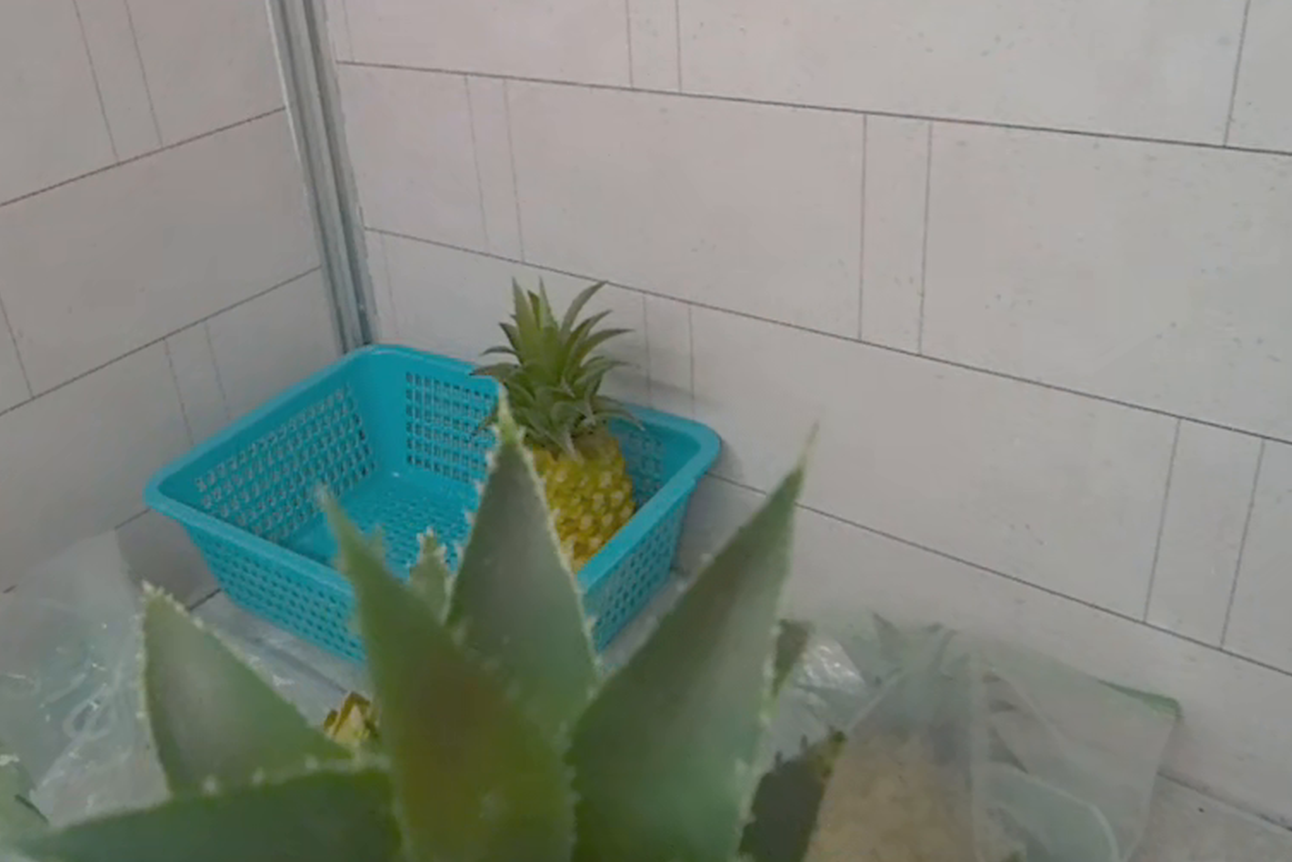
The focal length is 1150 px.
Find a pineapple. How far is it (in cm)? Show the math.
Pixel: (552, 367)
Opposite edges: (520, 286), (630, 518)
Span in pixels = sqrt((630 - 520)^2 + (518 - 286)^2) = 257 px
Real span: about 16.0 cm
Distance = focal length * real span / span in pixels = 1150 * 16.0 / 257 = 71.6 cm
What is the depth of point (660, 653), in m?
0.084
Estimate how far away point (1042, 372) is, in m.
0.612
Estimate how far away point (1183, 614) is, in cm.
61.0
